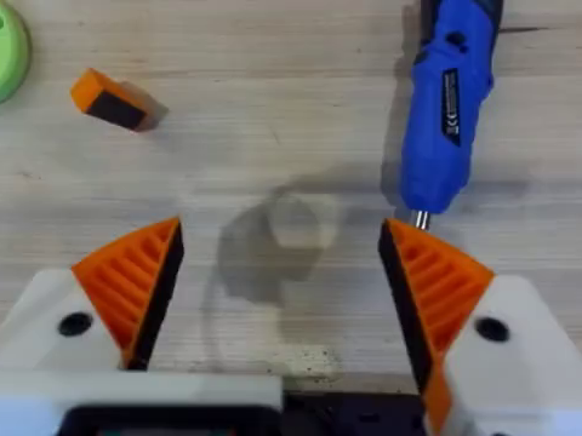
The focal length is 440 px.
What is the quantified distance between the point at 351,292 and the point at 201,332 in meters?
0.122

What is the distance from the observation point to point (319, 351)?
13.79 inches

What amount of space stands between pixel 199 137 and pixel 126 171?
0.064m

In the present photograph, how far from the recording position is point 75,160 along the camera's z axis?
344 millimetres

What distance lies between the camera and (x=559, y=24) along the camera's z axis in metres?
0.336

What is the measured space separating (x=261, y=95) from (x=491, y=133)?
0.177 metres

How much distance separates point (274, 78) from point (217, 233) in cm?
12.8

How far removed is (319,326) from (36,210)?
24.3cm

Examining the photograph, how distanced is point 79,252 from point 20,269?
0.169 ft

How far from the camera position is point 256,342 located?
13.80 inches

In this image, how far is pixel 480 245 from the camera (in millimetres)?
345

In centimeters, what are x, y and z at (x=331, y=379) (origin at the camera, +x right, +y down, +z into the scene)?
(3.1, 12.7, 35.1)

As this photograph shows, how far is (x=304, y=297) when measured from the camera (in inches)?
13.71

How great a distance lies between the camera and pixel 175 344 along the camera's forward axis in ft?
1.153

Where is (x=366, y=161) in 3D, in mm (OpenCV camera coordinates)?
(58, -43, 342)

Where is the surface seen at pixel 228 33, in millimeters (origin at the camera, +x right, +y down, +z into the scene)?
(-48, -143, 338)

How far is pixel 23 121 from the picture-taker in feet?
1.124

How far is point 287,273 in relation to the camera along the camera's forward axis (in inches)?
13.68
